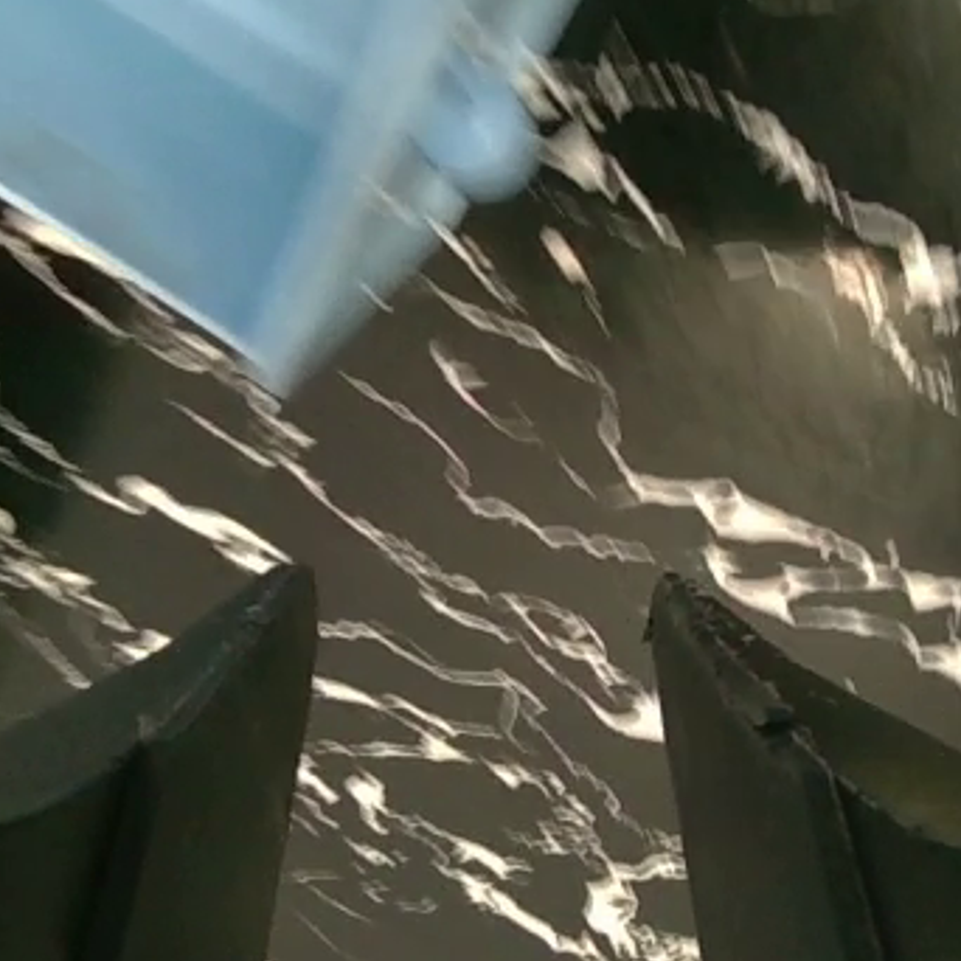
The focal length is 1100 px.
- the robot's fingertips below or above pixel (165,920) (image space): above
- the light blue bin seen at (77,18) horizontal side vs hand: left
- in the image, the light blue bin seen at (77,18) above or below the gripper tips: above
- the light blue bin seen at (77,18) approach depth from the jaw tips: 5.0 inches
